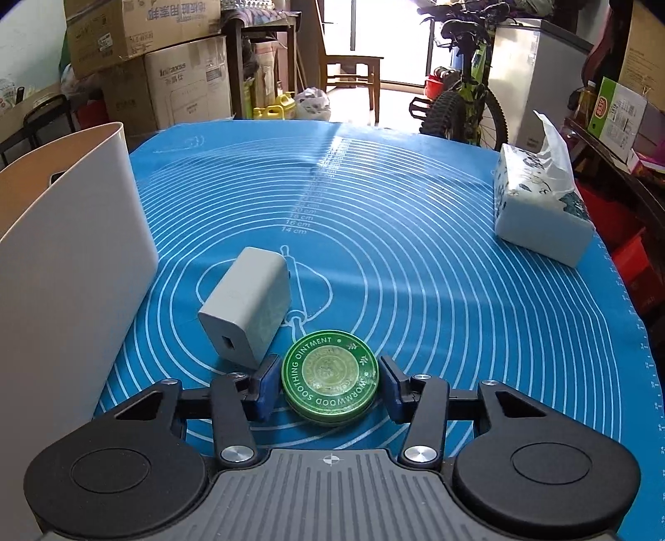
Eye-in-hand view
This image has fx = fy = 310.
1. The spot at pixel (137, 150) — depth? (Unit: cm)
The depth is 40.5 cm.
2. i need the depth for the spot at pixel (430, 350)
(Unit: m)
Maybe 0.175 m.
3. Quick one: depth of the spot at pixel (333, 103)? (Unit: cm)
Roughly 186.1 cm.
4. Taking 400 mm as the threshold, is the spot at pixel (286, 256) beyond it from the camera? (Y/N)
N
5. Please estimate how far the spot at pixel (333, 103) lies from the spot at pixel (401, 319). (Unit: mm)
2134 mm
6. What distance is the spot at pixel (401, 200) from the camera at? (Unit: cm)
Approximately 27.9 cm.
